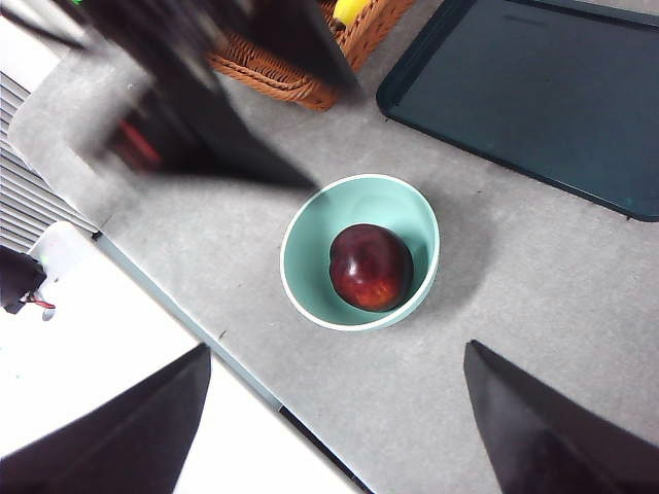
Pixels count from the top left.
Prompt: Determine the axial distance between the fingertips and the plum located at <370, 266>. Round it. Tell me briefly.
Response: Roughly 19cm ahead of the tips.

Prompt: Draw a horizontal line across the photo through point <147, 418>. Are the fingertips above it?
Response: Yes.

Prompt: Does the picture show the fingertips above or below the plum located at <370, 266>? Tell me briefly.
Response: In the picture, the fingertips are below the plum located at <370, 266>.

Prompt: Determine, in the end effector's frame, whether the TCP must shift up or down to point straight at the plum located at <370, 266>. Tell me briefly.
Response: Shift down.

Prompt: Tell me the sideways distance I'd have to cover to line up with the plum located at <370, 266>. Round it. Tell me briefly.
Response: I'd say 2cm right.

